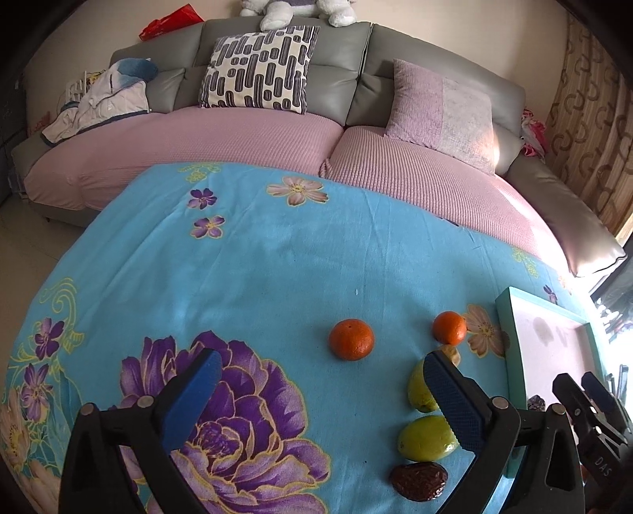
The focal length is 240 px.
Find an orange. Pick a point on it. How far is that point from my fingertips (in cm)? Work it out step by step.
Where the fingertips would meet: pixel (320, 342), depth ~ 13.1 cm
Orange: pixel (351, 339), depth ~ 18.0 cm
Ahead = object depth - fingertip depth = 18.0 - 13.1 = 4.9 cm
Right of the fingertips ~ 2.4 cm
Down from the fingertips ~ 1.1 cm
Straight-line distance = sqrt(ahead**2 + right**2 + down**2) = sqrt(4.9**2 + 2.4**2 + 1.1**2) = 5.6 cm
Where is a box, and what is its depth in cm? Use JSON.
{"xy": [510, 356], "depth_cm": 19.9}
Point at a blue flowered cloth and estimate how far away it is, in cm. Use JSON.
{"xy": [257, 269], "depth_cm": 23.4}
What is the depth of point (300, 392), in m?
0.17
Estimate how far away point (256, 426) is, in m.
0.14
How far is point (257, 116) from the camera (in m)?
0.56
